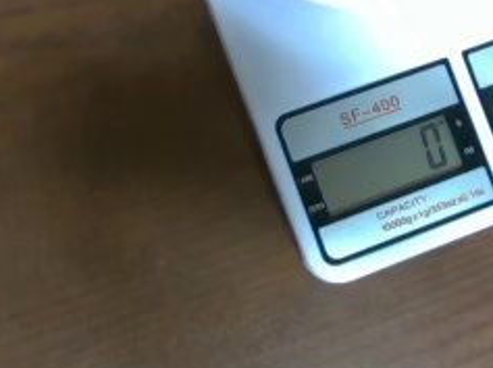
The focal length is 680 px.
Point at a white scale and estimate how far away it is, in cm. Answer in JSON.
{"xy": [456, 90], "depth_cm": 24.4}
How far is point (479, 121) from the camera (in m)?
0.244
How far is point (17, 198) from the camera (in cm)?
24.7
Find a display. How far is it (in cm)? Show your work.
Position in the image: (402, 159)
Edges: (321, 190), (452, 140)
Apparent size = √((452 - 321)² + (190 - 140)²) = 140 px
True size ≈ 5.0 cm
Distance from the camera = focal length · true size / apparent size = 680 · 5.0 / 140 = 24.3 cm
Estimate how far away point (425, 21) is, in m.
0.247
